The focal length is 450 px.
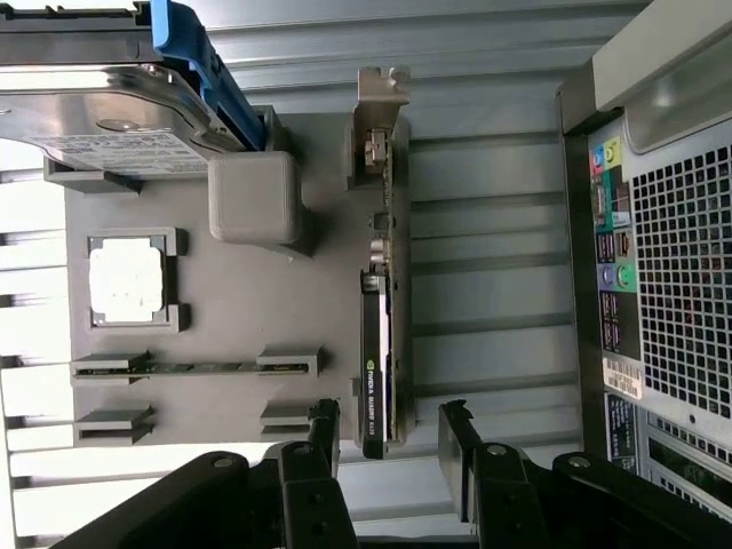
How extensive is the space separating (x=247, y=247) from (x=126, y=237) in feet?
0.237

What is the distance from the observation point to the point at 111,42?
13.5 centimetres

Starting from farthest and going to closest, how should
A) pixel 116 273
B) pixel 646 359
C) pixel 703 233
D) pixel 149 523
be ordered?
1. pixel 116 273
2. pixel 646 359
3. pixel 703 233
4. pixel 149 523

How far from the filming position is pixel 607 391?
279 millimetres

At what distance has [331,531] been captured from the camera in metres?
0.074

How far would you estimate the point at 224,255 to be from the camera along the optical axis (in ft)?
0.936

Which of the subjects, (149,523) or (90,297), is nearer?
(149,523)

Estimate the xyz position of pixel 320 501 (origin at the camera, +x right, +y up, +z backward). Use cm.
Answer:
(-0.8, -4.1, -8.2)

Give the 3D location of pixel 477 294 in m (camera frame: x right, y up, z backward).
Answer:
(0.073, -0.009, -0.293)

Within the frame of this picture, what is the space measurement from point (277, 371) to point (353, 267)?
79 mm

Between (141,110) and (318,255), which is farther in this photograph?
(318,255)

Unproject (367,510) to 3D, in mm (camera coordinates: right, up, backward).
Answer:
(2, -152, -295)

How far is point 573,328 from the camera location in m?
0.281

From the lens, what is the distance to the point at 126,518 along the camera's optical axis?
0.257 ft

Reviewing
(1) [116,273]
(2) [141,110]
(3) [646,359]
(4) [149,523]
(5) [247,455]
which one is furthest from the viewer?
(5) [247,455]

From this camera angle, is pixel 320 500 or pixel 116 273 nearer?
pixel 320 500

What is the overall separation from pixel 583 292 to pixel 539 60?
153 mm

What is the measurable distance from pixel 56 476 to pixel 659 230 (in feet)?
1.281

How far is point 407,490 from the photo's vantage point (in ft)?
0.967

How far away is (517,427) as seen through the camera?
0.964ft

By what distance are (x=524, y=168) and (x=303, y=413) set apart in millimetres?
209

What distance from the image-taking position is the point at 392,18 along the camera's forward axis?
0.949ft

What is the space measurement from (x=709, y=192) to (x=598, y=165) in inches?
3.34
